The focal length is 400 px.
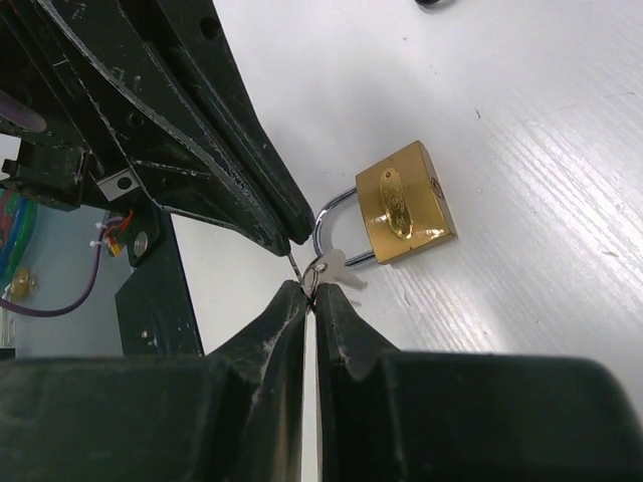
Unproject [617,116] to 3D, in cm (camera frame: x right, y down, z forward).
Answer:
(14.8, -6.0, 19.3)

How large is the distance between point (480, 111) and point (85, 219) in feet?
1.955

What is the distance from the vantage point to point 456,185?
24.0cm

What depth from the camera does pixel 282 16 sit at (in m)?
0.387

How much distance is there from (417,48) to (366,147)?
3.03 inches

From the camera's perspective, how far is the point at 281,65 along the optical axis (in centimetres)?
37.3

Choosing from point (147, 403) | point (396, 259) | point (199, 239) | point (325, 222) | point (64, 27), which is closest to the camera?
point (147, 403)

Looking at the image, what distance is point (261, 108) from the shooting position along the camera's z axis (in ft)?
1.245

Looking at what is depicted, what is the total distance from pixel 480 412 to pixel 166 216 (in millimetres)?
460

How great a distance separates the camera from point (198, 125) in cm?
13.0

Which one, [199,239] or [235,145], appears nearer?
[235,145]

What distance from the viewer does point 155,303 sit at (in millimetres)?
428

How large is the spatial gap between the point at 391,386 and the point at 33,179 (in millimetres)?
470

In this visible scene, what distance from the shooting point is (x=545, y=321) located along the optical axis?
197 mm

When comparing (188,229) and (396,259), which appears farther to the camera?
(188,229)

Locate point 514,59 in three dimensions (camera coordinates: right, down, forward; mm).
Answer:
(116, -106, 231)

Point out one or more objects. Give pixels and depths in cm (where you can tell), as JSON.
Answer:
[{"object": "small silver key", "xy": [335, 262]}, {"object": "brass padlock", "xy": [404, 206], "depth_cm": 24.2}, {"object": "thin key ring", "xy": [313, 271]}, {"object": "silver shackle", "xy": [324, 216], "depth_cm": 29.4}]

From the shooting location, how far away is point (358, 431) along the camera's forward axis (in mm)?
50
